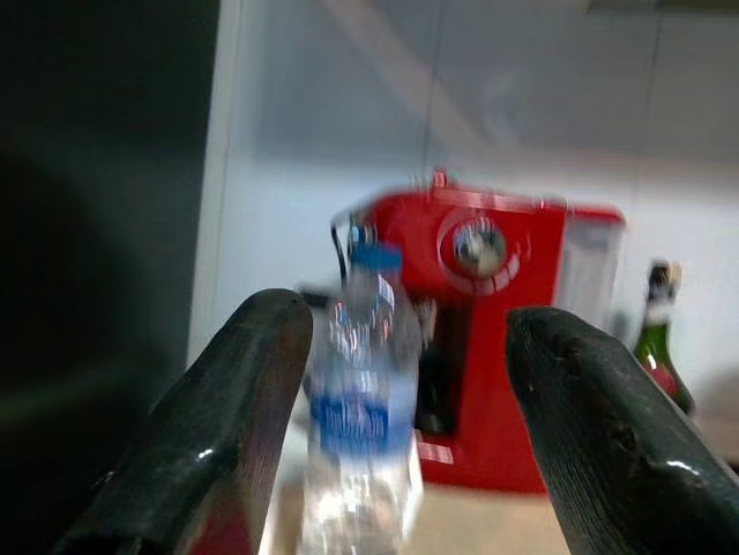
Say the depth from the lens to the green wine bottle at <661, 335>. Approximately 54.5 cm.
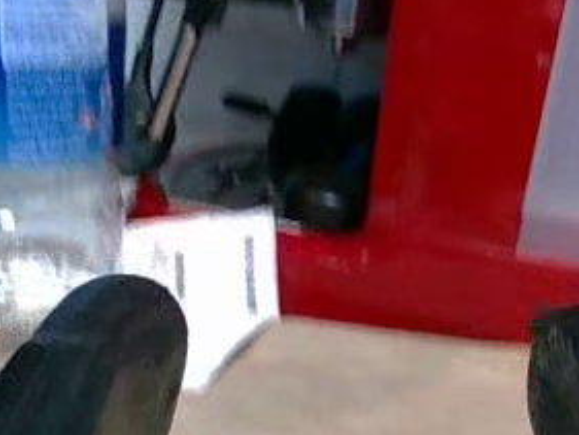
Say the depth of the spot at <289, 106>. Approximately 55.7 cm.
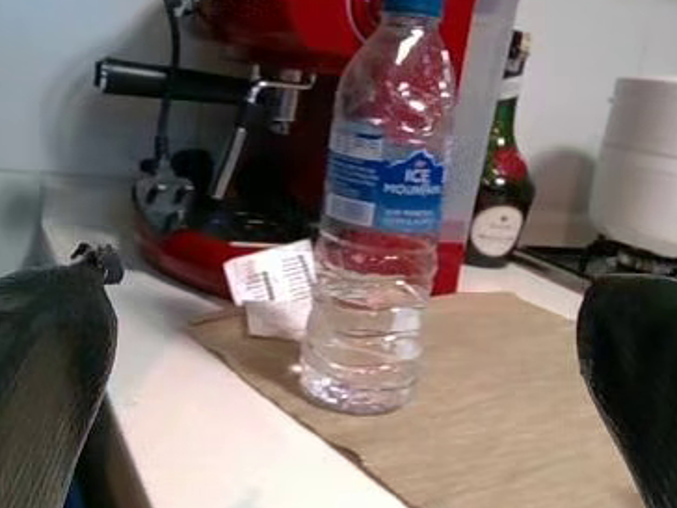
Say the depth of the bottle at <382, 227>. Approximately 37.1 cm.
